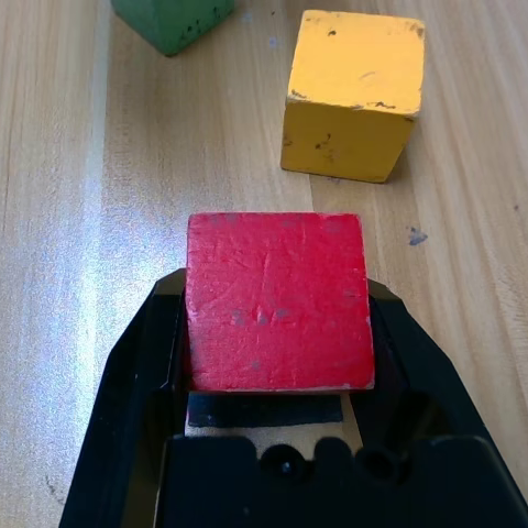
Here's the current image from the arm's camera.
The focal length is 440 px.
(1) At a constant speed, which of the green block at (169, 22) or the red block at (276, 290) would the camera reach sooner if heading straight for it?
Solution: the red block
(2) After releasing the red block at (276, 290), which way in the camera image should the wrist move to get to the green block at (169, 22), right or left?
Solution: left
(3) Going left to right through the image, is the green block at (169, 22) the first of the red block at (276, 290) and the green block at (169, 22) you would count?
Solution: yes
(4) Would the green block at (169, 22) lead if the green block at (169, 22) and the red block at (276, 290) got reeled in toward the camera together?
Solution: no
